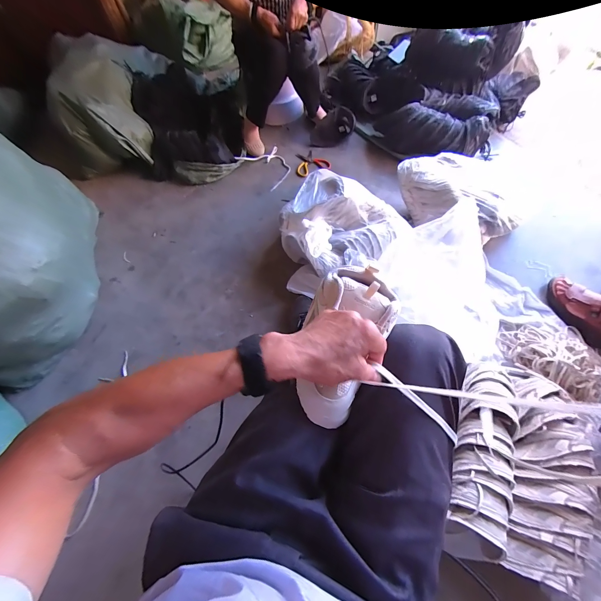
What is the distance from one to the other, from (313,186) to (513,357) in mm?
871

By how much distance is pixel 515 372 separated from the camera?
84.9 centimetres

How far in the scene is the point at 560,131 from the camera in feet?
4.863

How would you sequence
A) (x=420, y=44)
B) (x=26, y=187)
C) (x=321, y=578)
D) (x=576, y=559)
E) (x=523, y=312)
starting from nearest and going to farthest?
(x=321, y=578)
(x=576, y=559)
(x=26, y=187)
(x=523, y=312)
(x=420, y=44)

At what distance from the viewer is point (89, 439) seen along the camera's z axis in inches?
8.74

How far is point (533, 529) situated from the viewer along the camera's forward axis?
625 millimetres

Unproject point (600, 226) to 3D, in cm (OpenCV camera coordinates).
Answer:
(125.7, -30.8, 118.5)

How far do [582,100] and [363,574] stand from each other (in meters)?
2.528

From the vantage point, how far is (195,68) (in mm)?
1638

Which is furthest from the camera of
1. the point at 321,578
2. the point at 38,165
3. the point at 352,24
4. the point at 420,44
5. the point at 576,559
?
the point at 352,24

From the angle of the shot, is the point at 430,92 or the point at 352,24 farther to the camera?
the point at 352,24

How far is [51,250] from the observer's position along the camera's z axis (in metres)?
0.757

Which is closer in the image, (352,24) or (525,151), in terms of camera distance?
(525,151)

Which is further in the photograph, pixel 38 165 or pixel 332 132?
pixel 332 132

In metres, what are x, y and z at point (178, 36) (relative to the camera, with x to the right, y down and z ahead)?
(-0.644, -1.389, 1.488)

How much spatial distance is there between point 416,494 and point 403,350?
167 mm

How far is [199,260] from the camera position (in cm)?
112.1

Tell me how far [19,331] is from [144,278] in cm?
42.9

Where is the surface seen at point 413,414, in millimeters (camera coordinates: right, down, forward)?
(141, 143, 354)

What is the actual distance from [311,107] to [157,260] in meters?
1.045

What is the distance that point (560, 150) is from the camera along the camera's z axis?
143.1 cm

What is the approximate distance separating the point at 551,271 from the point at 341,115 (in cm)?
113.0

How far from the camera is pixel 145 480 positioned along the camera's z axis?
0.782 m
